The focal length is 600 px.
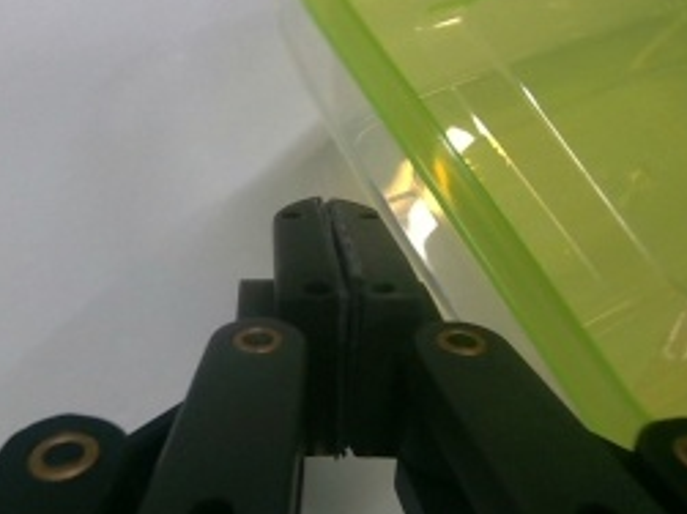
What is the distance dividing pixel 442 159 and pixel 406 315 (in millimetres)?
60

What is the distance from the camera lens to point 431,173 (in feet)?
0.440

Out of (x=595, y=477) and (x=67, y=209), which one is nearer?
(x=595, y=477)

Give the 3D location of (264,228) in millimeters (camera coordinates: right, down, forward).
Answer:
(-17, -6, 128)

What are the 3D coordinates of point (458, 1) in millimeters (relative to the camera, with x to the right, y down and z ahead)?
(32, -72, 172)

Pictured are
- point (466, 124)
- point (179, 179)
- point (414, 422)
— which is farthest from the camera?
point (466, 124)

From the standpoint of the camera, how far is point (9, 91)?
0.409 feet

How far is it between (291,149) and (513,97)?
6.9cm

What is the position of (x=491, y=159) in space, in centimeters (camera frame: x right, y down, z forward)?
(3.8, -2.5, 15.9)

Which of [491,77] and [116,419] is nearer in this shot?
[116,419]

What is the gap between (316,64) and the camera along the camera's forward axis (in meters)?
0.143

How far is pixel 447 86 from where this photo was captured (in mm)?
164

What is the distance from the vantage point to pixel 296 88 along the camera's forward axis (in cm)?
14.2

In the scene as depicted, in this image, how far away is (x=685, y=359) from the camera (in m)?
0.147

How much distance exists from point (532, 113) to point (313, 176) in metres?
0.070

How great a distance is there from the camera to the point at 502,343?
7.9 centimetres

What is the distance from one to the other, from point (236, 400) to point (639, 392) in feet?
0.354

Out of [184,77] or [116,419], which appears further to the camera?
[184,77]

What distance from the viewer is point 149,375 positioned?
0.111m

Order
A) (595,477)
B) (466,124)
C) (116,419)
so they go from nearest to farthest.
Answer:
(595,477)
(116,419)
(466,124)

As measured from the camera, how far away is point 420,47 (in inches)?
6.50

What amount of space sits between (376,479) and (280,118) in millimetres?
82

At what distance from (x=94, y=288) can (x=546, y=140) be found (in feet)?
0.402
